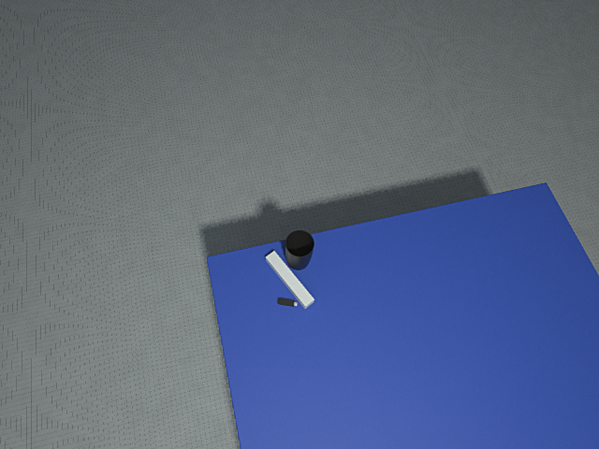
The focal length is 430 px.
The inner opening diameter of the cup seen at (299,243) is 0.064 metres.
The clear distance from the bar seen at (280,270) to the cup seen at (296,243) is 0.008 metres.
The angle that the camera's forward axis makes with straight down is 25 degrees.
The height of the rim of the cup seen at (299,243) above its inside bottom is 0.099 metres.
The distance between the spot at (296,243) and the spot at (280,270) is 0.079 metres.
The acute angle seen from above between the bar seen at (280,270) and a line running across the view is 51 degrees.
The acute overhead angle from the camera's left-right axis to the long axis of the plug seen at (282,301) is 9 degrees.
